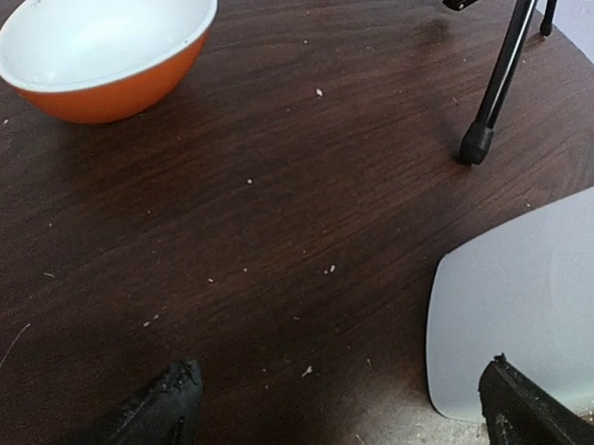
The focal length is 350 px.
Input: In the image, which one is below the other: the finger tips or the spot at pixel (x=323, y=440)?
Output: The spot at pixel (x=323, y=440) appears below the finger tips in the image.
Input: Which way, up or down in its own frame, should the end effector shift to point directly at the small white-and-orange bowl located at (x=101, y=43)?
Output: You'd move up.
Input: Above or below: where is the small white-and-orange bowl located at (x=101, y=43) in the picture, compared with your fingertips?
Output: In the picture, the small white-and-orange bowl located at (x=101, y=43) is above the fingertips.
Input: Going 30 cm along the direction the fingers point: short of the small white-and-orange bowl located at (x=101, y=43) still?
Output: Nope.
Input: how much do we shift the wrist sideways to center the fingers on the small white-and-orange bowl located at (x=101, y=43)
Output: Something like 14.3 cm left.
